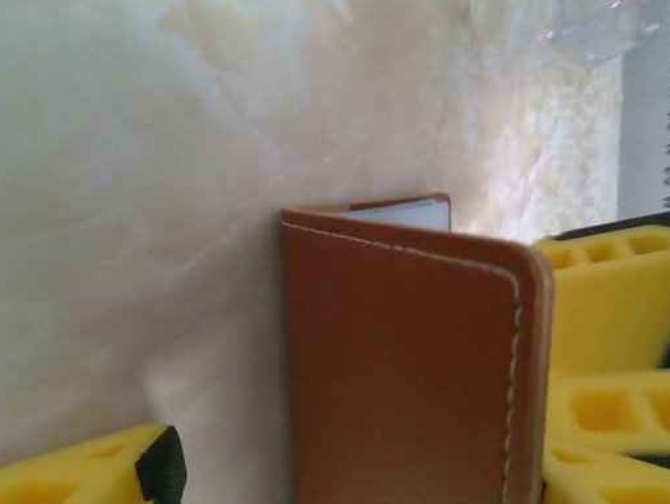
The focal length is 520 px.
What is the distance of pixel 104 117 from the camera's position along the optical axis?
3.48 inches

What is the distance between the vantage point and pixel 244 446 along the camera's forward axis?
12.1 cm

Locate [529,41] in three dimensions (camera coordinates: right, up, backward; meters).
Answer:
(0.100, 0.109, -0.267)

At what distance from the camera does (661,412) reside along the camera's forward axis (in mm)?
92

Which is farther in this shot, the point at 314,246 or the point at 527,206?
the point at 527,206

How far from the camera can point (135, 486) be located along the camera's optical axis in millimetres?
74

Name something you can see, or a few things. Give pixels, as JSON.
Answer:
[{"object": "clear plastic case", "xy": [611, 4]}]

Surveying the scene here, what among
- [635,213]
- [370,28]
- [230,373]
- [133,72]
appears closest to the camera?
[133,72]

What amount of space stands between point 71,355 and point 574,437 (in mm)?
88

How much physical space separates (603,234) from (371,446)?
0.304ft

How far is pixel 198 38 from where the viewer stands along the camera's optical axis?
103 millimetres

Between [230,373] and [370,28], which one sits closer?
[230,373]

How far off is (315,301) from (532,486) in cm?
5.7

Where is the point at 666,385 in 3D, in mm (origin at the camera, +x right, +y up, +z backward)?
(60, -24, -92)

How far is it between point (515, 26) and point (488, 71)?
4.3 cm

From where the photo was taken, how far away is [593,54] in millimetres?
344

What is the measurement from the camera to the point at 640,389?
0.306ft

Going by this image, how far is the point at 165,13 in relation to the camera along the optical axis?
0.097 meters
